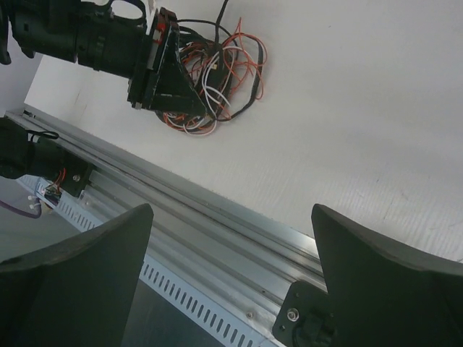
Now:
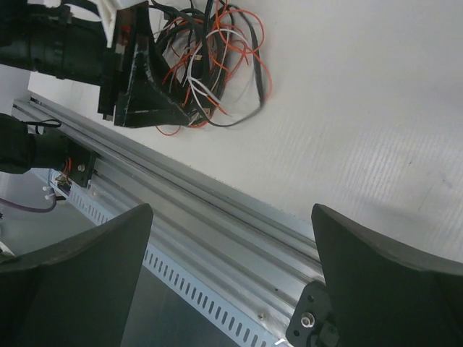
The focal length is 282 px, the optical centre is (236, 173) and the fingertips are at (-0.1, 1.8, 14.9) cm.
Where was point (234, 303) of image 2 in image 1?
[224, 305]
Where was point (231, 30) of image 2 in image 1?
[239, 48]
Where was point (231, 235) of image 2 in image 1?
[224, 241]
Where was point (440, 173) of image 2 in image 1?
[400, 188]
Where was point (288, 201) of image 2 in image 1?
[278, 211]
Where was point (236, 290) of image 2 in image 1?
[226, 293]
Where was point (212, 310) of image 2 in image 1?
[201, 313]
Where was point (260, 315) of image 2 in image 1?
[249, 314]
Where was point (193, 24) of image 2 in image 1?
[205, 45]
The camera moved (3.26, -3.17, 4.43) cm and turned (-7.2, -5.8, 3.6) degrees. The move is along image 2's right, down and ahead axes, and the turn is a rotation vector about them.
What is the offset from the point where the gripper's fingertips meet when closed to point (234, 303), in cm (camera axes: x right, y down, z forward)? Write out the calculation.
Match in image 1: (224, 305)
Lens distortion: small
Corrected for the turn = (224, 305) rotated by (7.2, 5.8, -3.6) degrees = (259, 264)
Parallax in y = 264 − 303 = -39 px
Pixels from centre = 264 − 173 = 91 px
Depth = (focal length × move down − pixels from centre × move ahead) ÷ parallax = (282 × (-3.17) − 91 × 4.43) ÷ (-39) = (-893.94 − 403.13) ÷ (-39) = -1297.07 ÷ (-39) = 33.3 cm
Right of the camera ≈ -0.2 cm
Down from the camera ≈ 15.5 cm
Offset = (right, down, depth) − fingertips = (-0.2, 15.5, 33.3) − (-0.1, 1.8, 14.9) = (-0.1, 13.7, 18.4) cm
Would the fingertips close on that exact spot? no
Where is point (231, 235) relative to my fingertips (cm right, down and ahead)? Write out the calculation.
Match in image 1: (224, 241)
Lens distortion: small
Corrected for the turn = (224, 241) rotated by (7.2, 5.8, -3.6) degrees = (256, 204)
Parallax in y = 204 − 235 = -31 px
Pixels from centre = 204 − 173 = 31 px
Depth = (focal length × move down − pixels from centre × move ahead) ÷ parallax = (282 × (-3.17) − 31 × 4.43) ÷ (-31) = (-893.94 − 137.33) ÷ (-31) = -1031.27 ÷ (-31) = 33.3 cm
Right of the camera = (x − centre x) × depth ÷ focal length = (231 − 236) × 33.3 ÷ 282 = -0.6 cm
Down from the camera = (y − centre y) × depth ÷ focal length = (235 − 173) × 33.3 ÷ 282 = 7.3 cm
Offset = (right, down, depth) − fingertips = (-0.6, 7.3, 33.3) − (-0.1, 1.8, 14.9) = (-0.5, 5.5, 18.4) cm
Would the fingertips close on that exact spot? no
